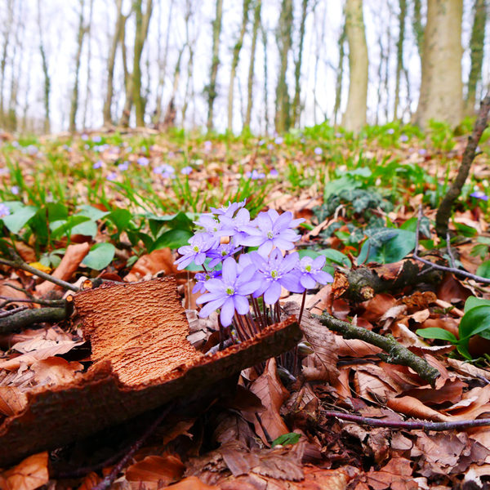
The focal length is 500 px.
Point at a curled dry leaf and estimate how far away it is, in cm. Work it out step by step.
Position in the image: (155, 471)
Endpoints: (126, 477), (184, 466)
Size in pixels = sqrt((184 - 126)**2 + (477 - 466)**2) = 59 px
Actual size ~ 2.7 cm
Distance = focal length * actual size / size in pixels = 500 * 2.7 / 59 = 22.9 cm
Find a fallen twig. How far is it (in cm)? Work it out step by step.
Position in the image: (384, 345)
Endpoints: (315, 315), (438, 376)
Size in pixels = sqrt((438 - 315)**2 + (376 - 315)**2) = 137 px
Actual size ~ 8.3 cm
Distance = focal length * actual size / size in pixels = 500 * 8.3 / 137 = 30.3 cm
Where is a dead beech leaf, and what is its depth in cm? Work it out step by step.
Position in the image: (270, 403)
Endpoints: (268, 443), (269, 358)
Size in pixels = sqrt((269 - 268)**2 + (443 - 358)**2) = 85 px
Actual size ~ 4.5 cm
Distance = focal length * actual size / size in pixels = 500 * 4.5 / 85 = 26.5 cm
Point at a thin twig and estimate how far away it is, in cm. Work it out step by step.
Position in the image: (132, 451)
Endpoints: (99, 489), (172, 403)
Size in pixels = sqrt((172 - 99)**2 + (489 - 403)**2) = 113 px
Actual size ~ 4.9 cm
Distance = focal length * actual size / size in pixels = 500 * 4.9 / 113 = 21.7 cm
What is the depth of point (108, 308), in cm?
28.7
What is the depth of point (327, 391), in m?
0.294
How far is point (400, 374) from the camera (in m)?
0.310
